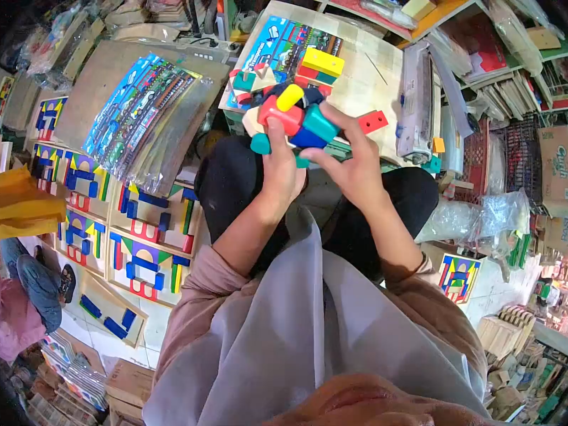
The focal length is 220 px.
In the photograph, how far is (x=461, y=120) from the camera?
307 mm

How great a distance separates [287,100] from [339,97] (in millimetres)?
298

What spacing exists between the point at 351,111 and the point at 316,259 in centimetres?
37.6

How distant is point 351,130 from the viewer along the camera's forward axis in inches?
8.73

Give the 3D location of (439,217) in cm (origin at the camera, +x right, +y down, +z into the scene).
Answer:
(55.3, 1.4, 63.5)

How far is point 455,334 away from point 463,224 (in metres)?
0.588

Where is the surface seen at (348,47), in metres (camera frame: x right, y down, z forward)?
(0.168, -0.449, 0.446)

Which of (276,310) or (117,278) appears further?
(117,278)

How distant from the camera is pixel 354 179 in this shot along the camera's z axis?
25.8 centimetres

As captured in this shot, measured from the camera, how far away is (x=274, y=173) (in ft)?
0.920

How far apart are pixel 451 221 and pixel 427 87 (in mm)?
459

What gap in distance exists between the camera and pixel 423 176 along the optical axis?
38.1cm

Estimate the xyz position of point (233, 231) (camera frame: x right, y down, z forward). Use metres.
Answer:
(-0.075, 0.027, 0.320)

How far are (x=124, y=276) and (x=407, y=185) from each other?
1008 mm

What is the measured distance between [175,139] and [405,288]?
59.6 centimetres

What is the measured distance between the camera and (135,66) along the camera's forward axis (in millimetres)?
408

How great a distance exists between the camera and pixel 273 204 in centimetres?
30.0

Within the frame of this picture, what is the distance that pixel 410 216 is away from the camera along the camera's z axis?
407 mm

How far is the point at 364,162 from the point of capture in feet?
0.792
